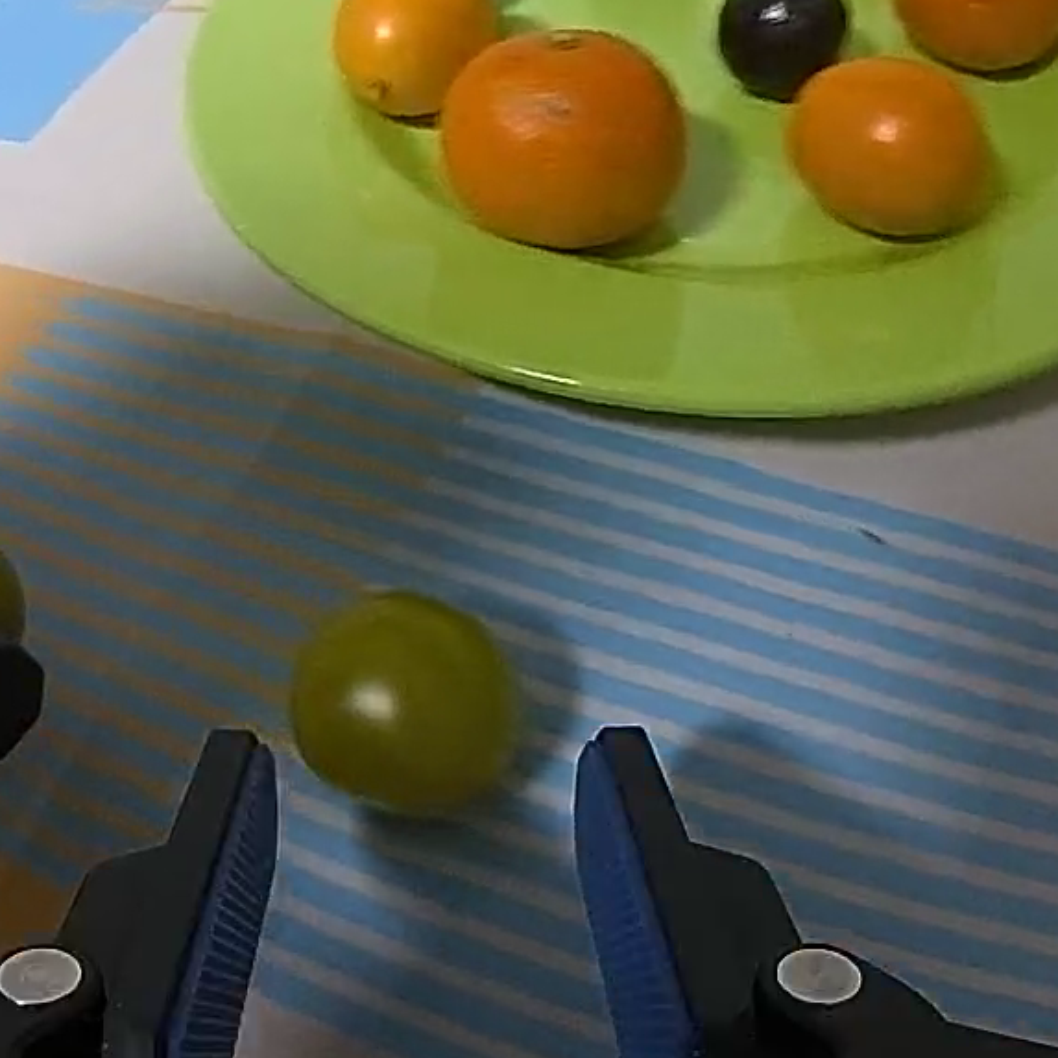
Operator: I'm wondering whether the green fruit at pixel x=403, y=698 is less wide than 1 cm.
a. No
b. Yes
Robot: a.
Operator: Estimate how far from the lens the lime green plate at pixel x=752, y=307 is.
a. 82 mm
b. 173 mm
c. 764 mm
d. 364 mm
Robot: b.
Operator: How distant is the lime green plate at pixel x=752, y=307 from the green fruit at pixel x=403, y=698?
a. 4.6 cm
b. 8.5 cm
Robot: b.
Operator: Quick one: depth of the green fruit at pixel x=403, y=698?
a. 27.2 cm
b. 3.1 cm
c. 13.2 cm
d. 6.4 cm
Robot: c.
